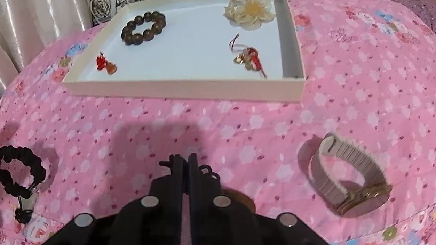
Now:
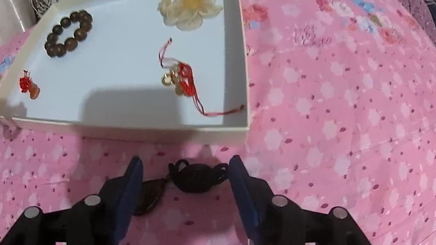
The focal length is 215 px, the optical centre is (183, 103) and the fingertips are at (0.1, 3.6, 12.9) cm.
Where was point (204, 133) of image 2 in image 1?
[273, 84]
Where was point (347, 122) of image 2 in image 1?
[373, 91]
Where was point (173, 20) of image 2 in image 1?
[237, 22]
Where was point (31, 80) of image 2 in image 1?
[106, 60]
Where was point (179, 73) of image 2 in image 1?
[248, 54]
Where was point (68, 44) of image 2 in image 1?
[146, 34]
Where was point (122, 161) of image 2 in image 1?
[202, 114]
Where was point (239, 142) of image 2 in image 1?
[297, 99]
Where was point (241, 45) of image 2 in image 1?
[293, 36]
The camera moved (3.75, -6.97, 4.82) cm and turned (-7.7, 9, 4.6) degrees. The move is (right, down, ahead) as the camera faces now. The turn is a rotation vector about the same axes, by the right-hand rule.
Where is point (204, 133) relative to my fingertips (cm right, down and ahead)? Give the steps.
In image 1: (273, 84)
Lens distortion: small
Without the rotation = (273, 84) rotated by (7.7, -9, -4.6) degrees = (234, 50)
Disparity in y = 50 - 133 = -83 px
Pixels from centre = 50 - 103 = -53 px
Depth = (focal length * move down - pixels from centre * move ahead) / disparity = (215 * (-6.97) - (-53) * 4.82) / (-83) = (-1498.55 - (-255.46)) / (-83) = -1243.09 / (-83) = 15.0 cm
Right of the camera = (x - centre x) * depth / focal length = (204 - 183) * 15.0 / 215 = 1.5 cm
Down from the camera = (y - centre y) * depth / focal length = (133 - 103) * 15.0 / 215 = 2.1 cm
Offset = (right, down, depth) - fingertips = (1.5, 2.1, 15.0) - (0.1, 3.6, 12.9) = (1.4, -1.5, 2.1) cm
Between the fingers? no
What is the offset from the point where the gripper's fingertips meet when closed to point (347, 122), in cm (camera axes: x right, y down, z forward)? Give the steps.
In image 1: (373, 91)
Lens distortion: too large to triangulate
Estimated depth ~ 14.5 cm
Right of the camera ~ 14.2 cm
Down from the camera ~ 1.7 cm
Offset = (right, down, depth) - fingertips = (14.2, 1.7, 14.5) - (0.1, 3.6, 12.9) = (14.1, -1.9, 1.6) cm
Between the fingers? no
